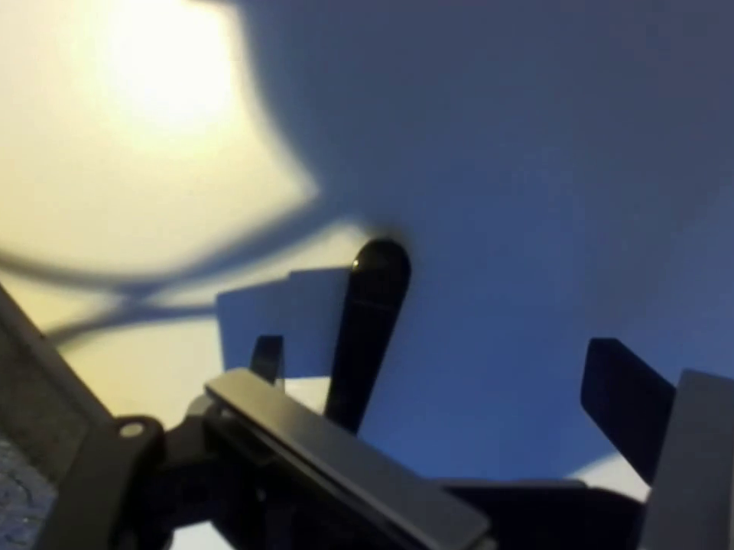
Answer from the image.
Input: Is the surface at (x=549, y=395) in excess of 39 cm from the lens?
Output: no
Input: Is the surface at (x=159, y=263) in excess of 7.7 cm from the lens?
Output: yes
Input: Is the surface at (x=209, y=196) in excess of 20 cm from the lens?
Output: no
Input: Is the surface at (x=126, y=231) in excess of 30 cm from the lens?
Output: no
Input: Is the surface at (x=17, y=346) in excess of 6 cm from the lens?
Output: yes
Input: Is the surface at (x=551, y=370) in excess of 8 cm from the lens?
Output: yes
